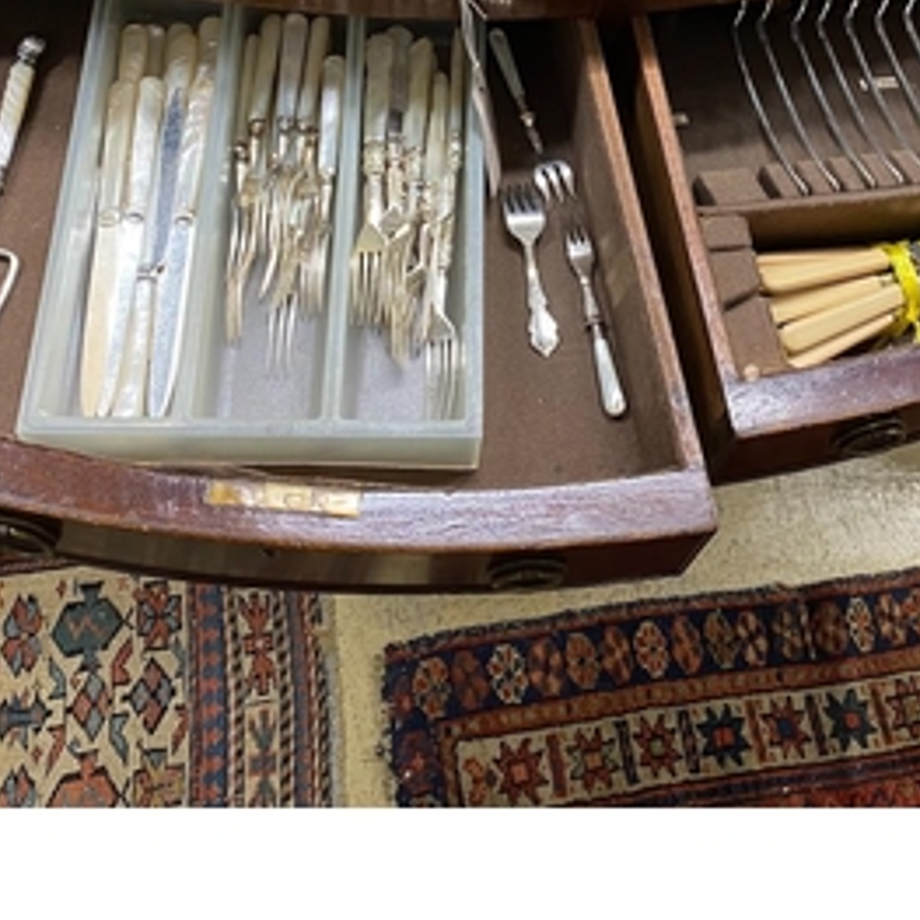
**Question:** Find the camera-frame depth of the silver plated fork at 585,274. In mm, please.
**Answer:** About 1152 mm

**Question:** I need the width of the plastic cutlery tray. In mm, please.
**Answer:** About 257 mm

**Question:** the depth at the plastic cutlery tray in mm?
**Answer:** About 1127 mm

